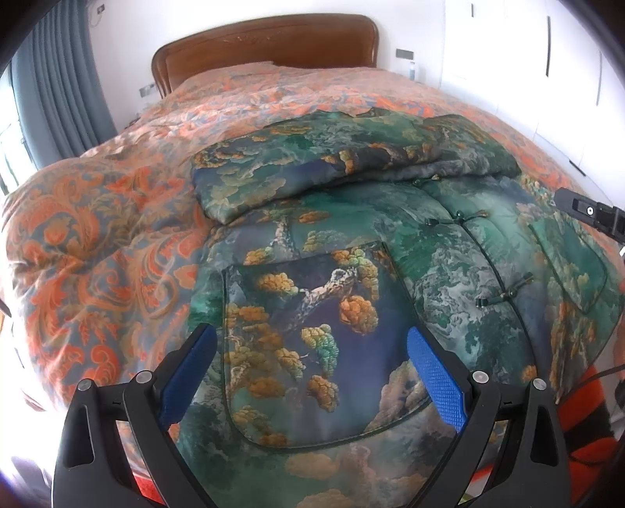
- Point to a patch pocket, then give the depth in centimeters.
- (312, 351), 14.6 cm
